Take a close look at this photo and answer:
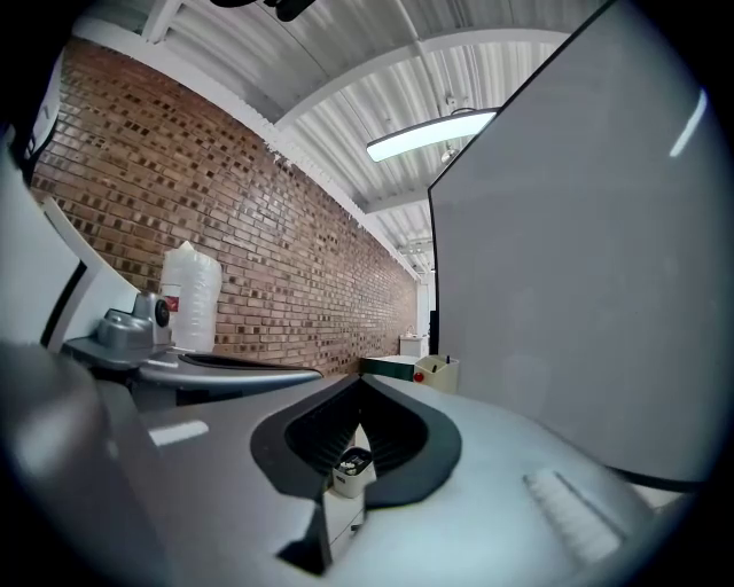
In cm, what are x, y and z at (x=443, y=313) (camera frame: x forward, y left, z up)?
(60.9, -28.2, -8.6)

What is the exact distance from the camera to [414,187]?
7.339 feet

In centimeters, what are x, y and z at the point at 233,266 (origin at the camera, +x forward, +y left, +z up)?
(92.7, 84.1, 15.1)

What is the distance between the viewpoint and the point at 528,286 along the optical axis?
311 mm

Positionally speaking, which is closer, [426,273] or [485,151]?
[485,151]

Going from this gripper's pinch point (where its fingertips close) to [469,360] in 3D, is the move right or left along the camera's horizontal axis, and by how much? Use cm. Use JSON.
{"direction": "right", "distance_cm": 31.5}

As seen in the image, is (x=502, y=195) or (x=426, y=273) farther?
(x=426, y=273)

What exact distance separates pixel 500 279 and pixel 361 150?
2096 millimetres

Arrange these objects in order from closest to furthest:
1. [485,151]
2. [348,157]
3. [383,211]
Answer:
[485,151] < [348,157] < [383,211]

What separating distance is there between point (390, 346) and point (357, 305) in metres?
1.340

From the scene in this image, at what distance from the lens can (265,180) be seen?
1102 millimetres

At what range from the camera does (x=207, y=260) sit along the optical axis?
57.8 centimetres

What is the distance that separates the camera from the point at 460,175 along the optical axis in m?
0.532

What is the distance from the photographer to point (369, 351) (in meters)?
2.405

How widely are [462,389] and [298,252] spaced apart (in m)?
1.452

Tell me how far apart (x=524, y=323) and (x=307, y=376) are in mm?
448

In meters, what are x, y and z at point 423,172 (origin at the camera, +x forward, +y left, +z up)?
(1.964, -0.744, 1.555)

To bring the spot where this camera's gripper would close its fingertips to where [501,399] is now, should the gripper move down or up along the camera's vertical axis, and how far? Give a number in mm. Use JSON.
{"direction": "down", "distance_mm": 219}

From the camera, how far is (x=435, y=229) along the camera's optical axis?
2.278ft

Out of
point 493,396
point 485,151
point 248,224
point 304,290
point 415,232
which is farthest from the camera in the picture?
point 415,232

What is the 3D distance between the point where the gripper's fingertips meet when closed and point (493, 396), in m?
0.470

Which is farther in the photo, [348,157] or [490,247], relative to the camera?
[348,157]

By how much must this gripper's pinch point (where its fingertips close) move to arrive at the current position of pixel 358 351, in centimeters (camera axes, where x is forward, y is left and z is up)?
(204.5, 10.6, -73.0)

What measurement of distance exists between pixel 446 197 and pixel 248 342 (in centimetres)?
136.9

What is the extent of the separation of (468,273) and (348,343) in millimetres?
1713

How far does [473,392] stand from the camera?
0.416 m

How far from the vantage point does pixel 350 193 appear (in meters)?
2.381
